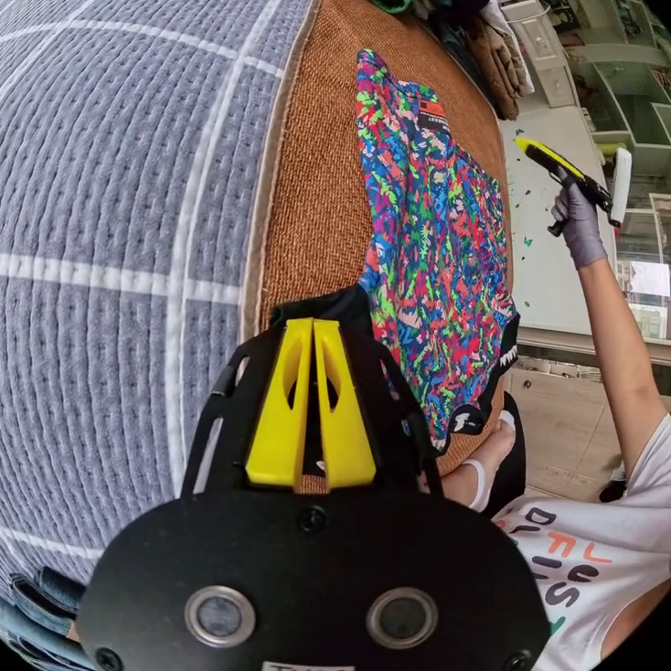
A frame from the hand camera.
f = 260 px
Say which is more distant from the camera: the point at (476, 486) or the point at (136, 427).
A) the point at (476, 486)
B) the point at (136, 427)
A)

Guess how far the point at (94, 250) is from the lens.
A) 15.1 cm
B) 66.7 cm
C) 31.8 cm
A)

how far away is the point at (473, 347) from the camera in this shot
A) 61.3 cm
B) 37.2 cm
A)

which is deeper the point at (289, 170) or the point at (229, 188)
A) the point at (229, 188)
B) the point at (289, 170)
B)

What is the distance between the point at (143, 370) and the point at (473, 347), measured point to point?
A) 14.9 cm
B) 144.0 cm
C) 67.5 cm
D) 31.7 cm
C)

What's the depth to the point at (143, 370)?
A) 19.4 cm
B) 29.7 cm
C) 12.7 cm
A)

